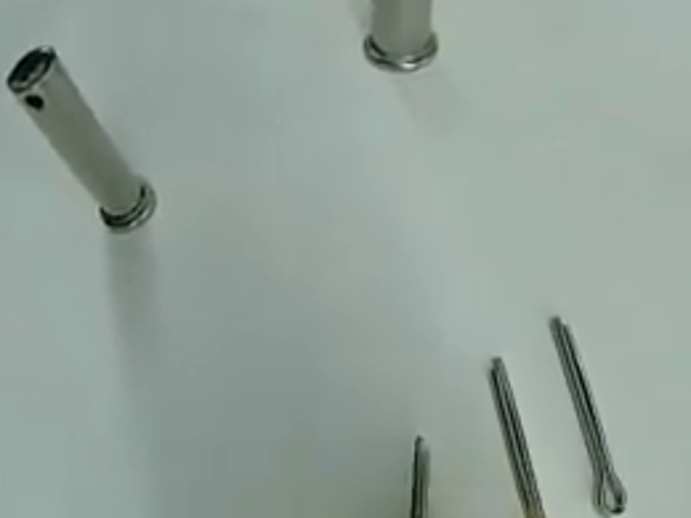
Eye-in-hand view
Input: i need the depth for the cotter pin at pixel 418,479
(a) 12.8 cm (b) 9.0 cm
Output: a
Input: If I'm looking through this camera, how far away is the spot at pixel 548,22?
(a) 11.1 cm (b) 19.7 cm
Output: b
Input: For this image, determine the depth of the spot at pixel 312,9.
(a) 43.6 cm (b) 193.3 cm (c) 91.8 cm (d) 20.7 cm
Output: d
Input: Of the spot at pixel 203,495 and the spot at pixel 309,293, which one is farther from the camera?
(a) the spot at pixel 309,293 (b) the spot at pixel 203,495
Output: a
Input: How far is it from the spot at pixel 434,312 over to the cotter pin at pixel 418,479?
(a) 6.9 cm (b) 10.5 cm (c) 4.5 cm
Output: c
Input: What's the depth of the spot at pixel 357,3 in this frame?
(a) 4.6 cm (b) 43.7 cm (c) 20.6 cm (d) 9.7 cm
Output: c
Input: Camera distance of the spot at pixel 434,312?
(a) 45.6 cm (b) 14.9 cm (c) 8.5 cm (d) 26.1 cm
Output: b
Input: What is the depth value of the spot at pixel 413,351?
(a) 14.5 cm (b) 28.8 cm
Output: a
